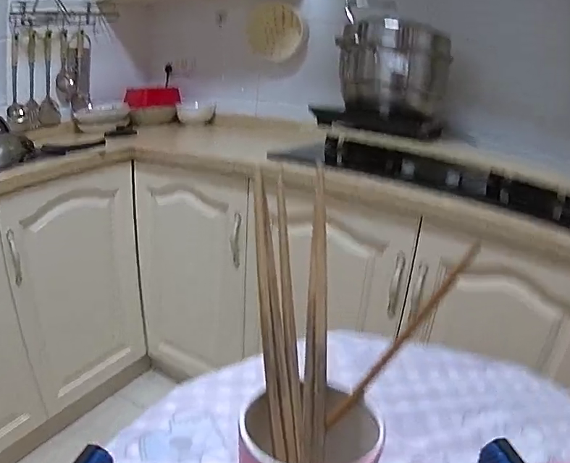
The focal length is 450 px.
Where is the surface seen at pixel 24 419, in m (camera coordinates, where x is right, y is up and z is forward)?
(-0.738, -0.485, 1.008)

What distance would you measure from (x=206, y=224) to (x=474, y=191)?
656mm

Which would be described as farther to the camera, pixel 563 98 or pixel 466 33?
pixel 466 33

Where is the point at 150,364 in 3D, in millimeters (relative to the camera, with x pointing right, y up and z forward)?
(-476, -453, 1460)

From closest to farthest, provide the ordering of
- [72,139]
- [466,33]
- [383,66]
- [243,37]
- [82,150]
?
[383,66] < [82,150] < [466,33] < [72,139] < [243,37]

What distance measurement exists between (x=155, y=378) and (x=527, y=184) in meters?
1.291

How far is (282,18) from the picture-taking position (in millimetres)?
1454

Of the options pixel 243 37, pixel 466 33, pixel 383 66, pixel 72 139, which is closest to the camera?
pixel 383 66

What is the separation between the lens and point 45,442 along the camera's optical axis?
1.082 meters

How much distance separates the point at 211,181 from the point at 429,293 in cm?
58.0

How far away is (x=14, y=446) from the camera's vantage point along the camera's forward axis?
0.977 m

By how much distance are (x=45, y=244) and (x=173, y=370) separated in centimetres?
63.4

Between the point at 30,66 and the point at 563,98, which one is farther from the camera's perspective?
the point at 30,66

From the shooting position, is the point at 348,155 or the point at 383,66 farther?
the point at 348,155

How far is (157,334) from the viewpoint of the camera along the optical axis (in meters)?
1.393

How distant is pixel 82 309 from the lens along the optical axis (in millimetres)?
1160

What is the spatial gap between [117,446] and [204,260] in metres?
0.864

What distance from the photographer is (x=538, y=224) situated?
764mm

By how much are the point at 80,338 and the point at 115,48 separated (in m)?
1.201

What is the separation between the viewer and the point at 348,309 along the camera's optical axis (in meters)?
0.977

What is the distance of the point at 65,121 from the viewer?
154.9cm

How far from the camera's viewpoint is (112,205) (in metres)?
1.192

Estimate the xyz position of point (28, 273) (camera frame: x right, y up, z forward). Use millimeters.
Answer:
(-638, -76, 980)
